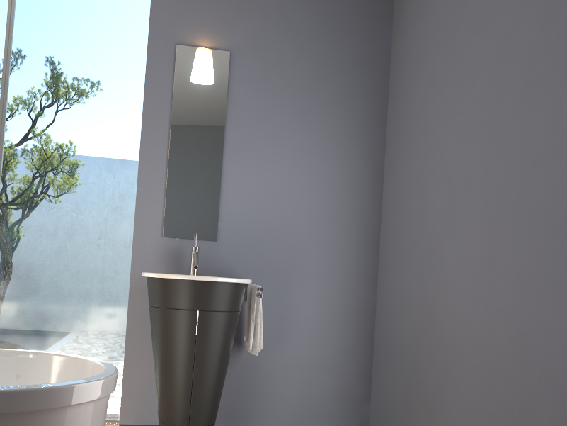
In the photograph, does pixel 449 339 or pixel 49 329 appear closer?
pixel 449 339

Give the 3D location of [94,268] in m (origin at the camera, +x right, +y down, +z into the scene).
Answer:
(-1.24, 0.37, 4.05)

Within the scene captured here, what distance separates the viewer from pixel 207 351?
3419mm

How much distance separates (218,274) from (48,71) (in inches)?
68.0

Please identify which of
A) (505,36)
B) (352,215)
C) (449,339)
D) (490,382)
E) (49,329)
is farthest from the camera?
(352,215)

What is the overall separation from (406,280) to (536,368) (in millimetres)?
1388

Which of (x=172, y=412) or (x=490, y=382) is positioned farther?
(x=172, y=412)

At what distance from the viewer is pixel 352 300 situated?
14.0 feet

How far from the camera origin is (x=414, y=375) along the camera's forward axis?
11.8ft

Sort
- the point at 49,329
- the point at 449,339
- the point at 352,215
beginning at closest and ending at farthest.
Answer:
the point at 449,339 → the point at 49,329 → the point at 352,215

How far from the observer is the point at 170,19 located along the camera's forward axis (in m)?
4.20

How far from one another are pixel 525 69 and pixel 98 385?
219 cm

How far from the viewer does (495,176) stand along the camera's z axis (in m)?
2.96

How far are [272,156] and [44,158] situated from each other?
1.49 meters

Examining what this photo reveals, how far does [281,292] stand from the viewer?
13.7 feet

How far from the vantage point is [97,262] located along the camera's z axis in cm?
406

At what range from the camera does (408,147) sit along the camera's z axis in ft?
13.2

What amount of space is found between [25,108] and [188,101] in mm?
1054

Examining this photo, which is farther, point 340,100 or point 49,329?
point 340,100

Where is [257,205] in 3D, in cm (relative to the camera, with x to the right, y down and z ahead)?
(-18, -5, 420)

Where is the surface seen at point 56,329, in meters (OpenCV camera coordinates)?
(-1.47, 0.75, 3.97)

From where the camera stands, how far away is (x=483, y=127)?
3113 millimetres

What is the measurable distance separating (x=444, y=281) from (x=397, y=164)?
1.08m
